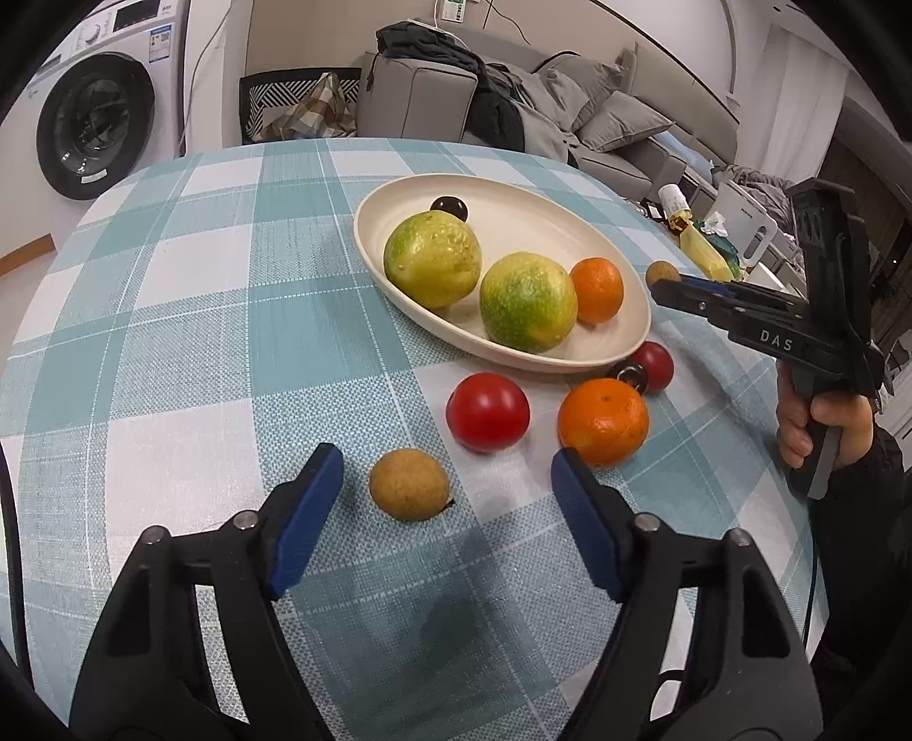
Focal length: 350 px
Prompt: quick one: in the image, would the small tan round fruit @ <408, 483> go down or up to get to the cream plate @ <513, 206>?
Response: up

Prompt: Is the red tomato @ <488, 412> narrow enough to fit between gripper fingers opened all the way to 3 inches?
Response: yes

Prompt: To get the cream plate @ <513, 206> over to the small tan round fruit @ <408, 483>, would it have to move closer to the camera or farther from the camera?
Response: closer

Prompt: To reach the red tomato @ <488, 412>, which vertical direction in the picture must the cream plate @ <513, 206> travel?
Response: down

